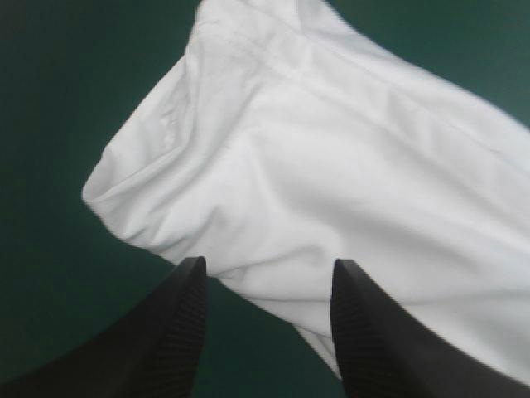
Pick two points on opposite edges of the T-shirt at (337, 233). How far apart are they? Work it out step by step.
Actual size ~ 16.1 cm
Opposite edges: (285, 319), (434, 75)
Apparent size = sqrt((434 - 285)**2 + (319 - 75)**2) = 286 px
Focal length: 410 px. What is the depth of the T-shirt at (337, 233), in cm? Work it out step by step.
Depth = focal length * actual size / apparent size = 410 * 16.1 / 286 = 23.1 cm
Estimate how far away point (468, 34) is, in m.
0.230
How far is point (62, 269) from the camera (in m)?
0.336
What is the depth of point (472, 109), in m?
0.215
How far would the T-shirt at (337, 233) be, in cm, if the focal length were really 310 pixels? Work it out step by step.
Depth = focal length * actual size / apparent size = 310 * 16.1 / 286 = 17.5 cm
